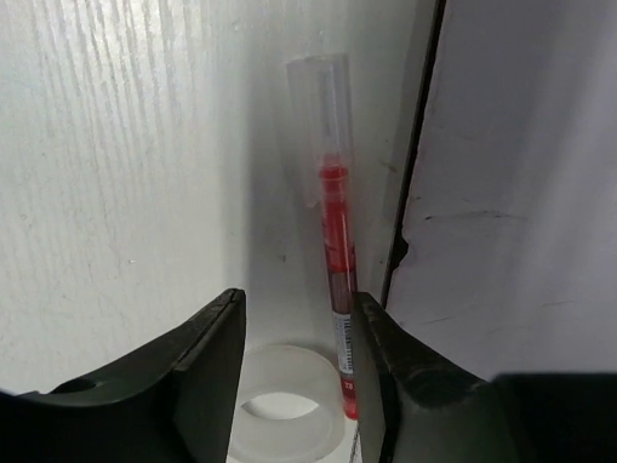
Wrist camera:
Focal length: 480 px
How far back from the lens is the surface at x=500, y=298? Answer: 6.9 inches from the camera.
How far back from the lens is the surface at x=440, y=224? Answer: 6.2 inches from the camera.
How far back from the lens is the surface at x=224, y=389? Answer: 4.5 inches from the camera.
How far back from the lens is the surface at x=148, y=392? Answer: 2.7 inches from the camera.
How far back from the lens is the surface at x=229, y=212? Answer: 6.0 inches from the camera.
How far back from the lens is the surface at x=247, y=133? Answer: 5.5 inches from the camera.
